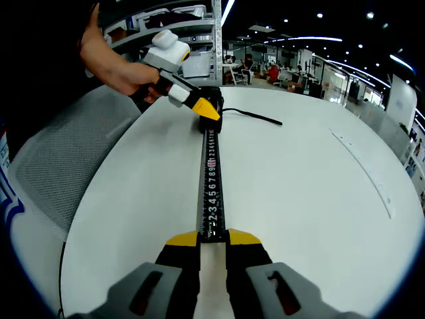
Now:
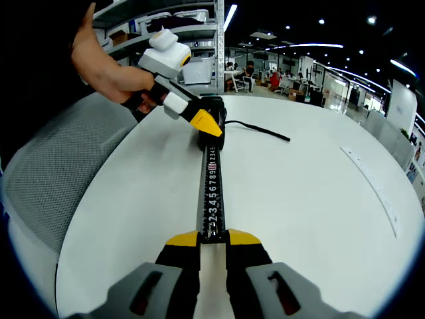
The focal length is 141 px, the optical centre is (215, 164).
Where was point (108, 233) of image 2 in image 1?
[118, 207]
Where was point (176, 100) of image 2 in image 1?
[180, 91]
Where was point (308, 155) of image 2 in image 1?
[300, 138]
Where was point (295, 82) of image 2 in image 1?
[294, 75]
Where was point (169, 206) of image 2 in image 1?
[174, 179]
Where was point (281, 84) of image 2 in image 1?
[279, 76]
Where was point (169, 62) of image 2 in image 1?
[171, 58]
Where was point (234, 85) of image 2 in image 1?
[233, 78]
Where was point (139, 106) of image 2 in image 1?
[145, 97]
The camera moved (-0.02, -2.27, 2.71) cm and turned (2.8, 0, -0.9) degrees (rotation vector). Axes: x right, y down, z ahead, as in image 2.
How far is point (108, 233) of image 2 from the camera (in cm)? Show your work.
Match in image 1: (118, 207)
Lens distortion: too large to triangulate
Depth ≈ 12.1 cm
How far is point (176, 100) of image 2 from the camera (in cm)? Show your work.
Match in image 1: (180, 91)
Lens distortion: too large to triangulate
Depth ≈ 18.1 cm
